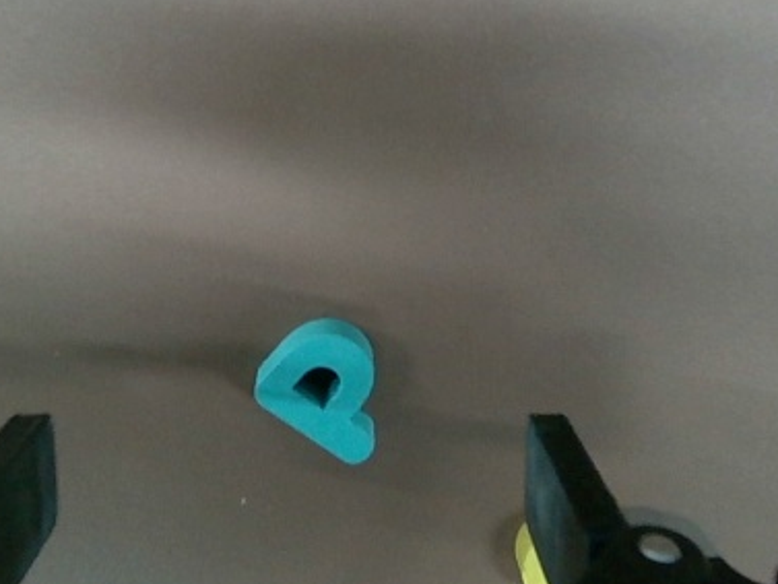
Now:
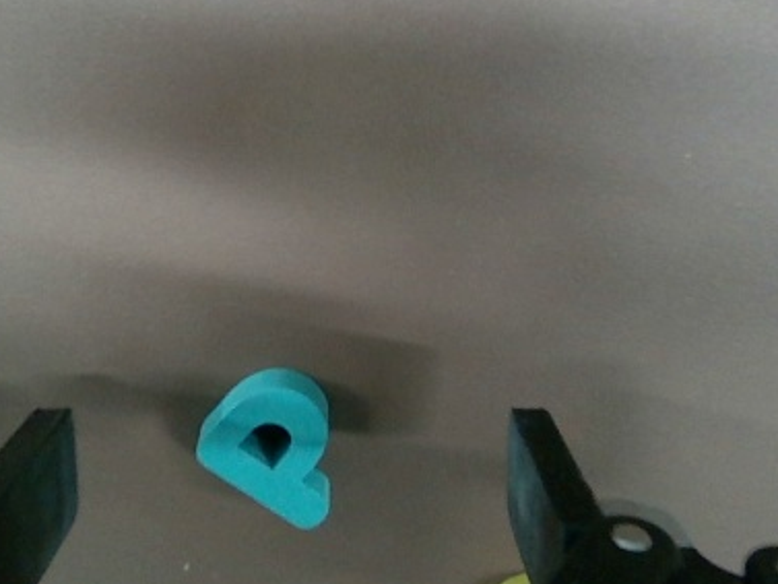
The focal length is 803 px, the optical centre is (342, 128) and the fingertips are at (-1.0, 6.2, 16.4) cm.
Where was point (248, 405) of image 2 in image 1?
[301, 351]
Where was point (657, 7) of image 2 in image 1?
out of view
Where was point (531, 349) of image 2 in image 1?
[552, 314]
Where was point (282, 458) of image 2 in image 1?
[331, 399]
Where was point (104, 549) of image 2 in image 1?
[167, 483]
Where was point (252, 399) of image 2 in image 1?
[305, 345]
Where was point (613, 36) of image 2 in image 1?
[634, 11]
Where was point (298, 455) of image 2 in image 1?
[346, 396]
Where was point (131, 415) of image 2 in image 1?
[192, 359]
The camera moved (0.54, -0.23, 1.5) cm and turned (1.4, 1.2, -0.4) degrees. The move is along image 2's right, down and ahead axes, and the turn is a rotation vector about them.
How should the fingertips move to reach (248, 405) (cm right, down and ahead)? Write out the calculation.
Match in image 1: (301, 351)
Lens distortion: small
With the camera's turn undone = (301, 351) rotated by (-1.4, -1.2, 0.4) degrees = (282, 372)
Disparity in x = 282 − 248 = 34 px
Pixels from centre = 282 − 342 = -60 px
Depth = (focal length × move right − pixels from centre × move ahead) ÷ disparity = (803 × 0.54 − (-60) × 1.5) ÷ 34 = (433.62 − (-90)) ÷ 34 = 523.62 ÷ 34 = 15.4 cm
Right of the camera = (x − centre x) × depth ÷ focal length = (248 − 342) × 15.4 ÷ 803 = -1.8 cm
Down from the camera = (y − centre y) × depth ÷ focal length = (405 − 128) × 15.4 ÷ 803 = 5.3 cm
From the fingertips = (right, down, depth) − fingertips = (-1.8, 5.3, 15.4) − (-1.0, 6.2, 16.4) = (-0.8, -0.9, -1.0) cm
If I closed now, would that point be between the fingertips? yes
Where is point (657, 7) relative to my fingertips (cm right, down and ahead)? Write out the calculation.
Match in image 1: out of view, so can't triangulate
Depth by eye ≈ 14.6 cm
Right of the camera = (x − centre x) × depth ÷ focal length = (657 − 342) × 14.6 ÷ 803 = 5.7 cm
Down from the camera = (y − centre y) × depth ÷ focal length = (7 − 128) × 14.6 ÷ 803 = -2.2 cm
From the fingertips = (right, down, depth) − fingertips = (5.7, -2.2, 14.6) − (-1.0, 6.2, 16.4) = (6.7, -8.4, -1.8) cm
If I closed now, would that point be between the fingertips? no
